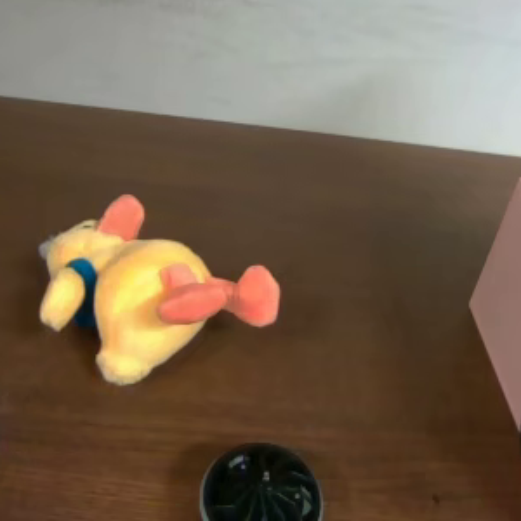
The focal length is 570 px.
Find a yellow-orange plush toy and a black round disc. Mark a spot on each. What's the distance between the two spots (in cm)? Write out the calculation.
Yellow-orange plush toy: at (138, 289), depth ≈ 29.5 cm
Black round disc: at (261, 487), depth ≈ 23.9 cm
Difference in the image plane ≈ 10.0 cm
Depth difference = 29.5 - 23.9 = 5.6 cm
Straight-line distance = √(difference in the image plane² + depth difference²) = √(10.0² + 5.6²) = 11.5 cm
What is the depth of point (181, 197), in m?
0.480
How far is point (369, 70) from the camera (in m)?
0.586
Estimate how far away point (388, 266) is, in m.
0.425
